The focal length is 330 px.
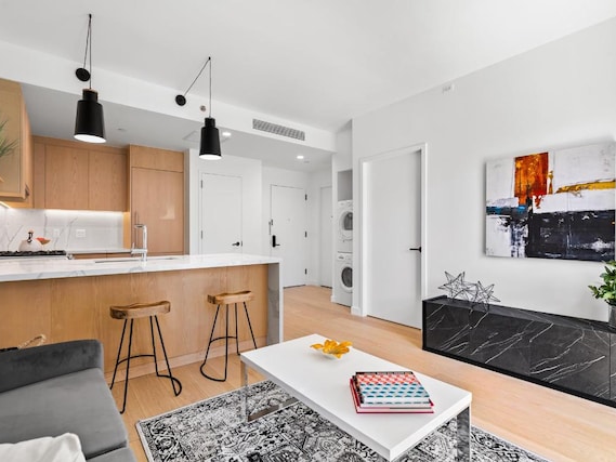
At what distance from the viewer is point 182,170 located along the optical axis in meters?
5.13

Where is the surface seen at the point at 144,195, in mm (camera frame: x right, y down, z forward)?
(-2383, -520, 4730)

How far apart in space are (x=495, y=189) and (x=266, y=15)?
2.53 m

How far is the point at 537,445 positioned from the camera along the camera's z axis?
1797 mm

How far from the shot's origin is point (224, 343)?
3.12 metres

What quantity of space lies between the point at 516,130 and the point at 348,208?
2.49m

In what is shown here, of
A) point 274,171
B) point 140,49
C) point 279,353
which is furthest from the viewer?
point 274,171

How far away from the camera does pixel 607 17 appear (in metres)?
2.54

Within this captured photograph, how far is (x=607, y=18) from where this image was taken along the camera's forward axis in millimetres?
2549

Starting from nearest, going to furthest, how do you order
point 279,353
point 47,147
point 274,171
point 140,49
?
1. point 279,353
2. point 140,49
3. point 47,147
4. point 274,171

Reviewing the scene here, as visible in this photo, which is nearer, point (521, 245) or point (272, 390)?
point (272, 390)

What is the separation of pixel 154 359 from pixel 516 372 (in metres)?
2.96

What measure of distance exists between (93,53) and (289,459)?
11.4 feet

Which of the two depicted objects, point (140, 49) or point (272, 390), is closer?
point (272, 390)

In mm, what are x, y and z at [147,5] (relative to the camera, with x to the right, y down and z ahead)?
(-1139, -1600, 2307)

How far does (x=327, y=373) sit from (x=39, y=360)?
141 centimetres

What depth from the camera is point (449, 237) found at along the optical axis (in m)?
3.54

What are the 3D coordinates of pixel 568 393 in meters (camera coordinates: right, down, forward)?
(1.87, 1.16, 2.37)

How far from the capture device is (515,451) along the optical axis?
1726mm

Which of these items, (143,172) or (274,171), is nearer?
(143,172)

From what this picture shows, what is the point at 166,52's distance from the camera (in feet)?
9.40

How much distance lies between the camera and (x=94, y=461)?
107cm

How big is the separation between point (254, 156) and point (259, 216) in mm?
1060
